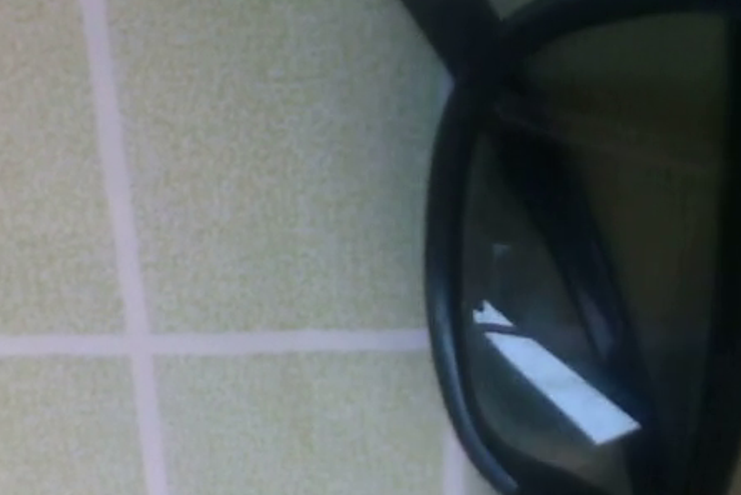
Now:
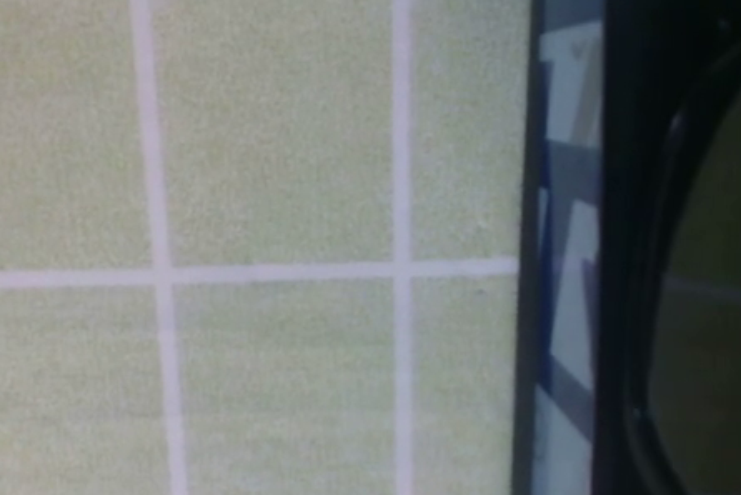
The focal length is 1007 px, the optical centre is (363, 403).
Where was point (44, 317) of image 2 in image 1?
out of view
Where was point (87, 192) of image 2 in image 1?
out of view
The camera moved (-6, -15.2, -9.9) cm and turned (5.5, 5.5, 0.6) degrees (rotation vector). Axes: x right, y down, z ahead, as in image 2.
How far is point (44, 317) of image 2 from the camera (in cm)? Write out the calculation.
Same point in image 1: out of view, so can't triangulate
Depth ≈ 16.8 cm
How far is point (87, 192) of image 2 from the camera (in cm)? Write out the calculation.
Same point in image 1: out of view, so can't triangulate
Depth ≈ 16.3 cm
